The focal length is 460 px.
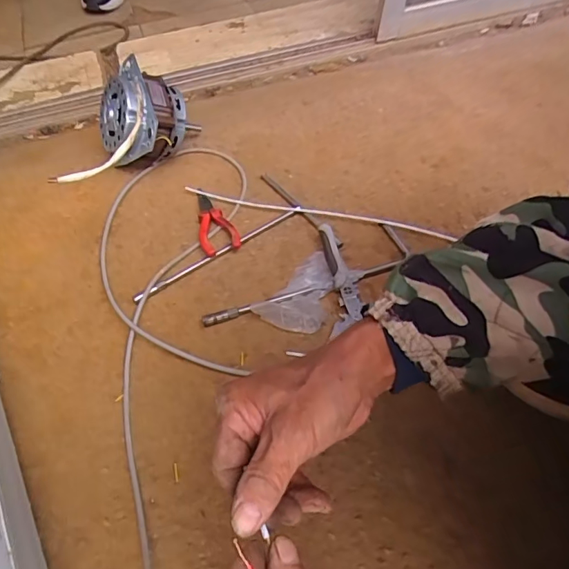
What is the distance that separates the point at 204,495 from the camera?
48.6 centimetres

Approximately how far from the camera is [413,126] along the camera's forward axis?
2.682ft

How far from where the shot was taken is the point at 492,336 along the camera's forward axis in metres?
0.294

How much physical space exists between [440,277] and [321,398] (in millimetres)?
109

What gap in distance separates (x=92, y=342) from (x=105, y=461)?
0.155 m

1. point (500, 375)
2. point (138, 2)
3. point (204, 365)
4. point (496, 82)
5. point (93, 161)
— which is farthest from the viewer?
point (138, 2)

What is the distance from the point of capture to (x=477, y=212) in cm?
71.1

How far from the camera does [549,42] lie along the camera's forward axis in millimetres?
958

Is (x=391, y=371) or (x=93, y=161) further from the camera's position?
(x=93, y=161)

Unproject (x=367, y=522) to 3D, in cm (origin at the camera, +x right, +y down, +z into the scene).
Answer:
(7.8, 23.5, 47.9)

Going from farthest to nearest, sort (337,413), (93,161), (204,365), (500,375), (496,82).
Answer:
(496,82) → (93,161) → (204,365) → (500,375) → (337,413)

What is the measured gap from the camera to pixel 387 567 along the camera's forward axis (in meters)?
0.462

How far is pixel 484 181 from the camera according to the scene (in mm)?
741

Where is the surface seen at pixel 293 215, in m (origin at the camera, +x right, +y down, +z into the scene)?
(0.010, -0.104, 0.696)

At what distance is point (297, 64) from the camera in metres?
1.018

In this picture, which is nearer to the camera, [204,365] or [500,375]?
[500,375]

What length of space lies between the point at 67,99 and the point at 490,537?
3.370ft

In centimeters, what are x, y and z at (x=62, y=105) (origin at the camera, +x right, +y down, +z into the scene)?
(-47.5, -38.3, 92.3)

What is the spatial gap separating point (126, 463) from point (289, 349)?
229mm

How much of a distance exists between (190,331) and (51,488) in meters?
0.235

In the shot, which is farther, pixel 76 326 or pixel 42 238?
pixel 42 238

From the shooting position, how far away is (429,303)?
302 mm
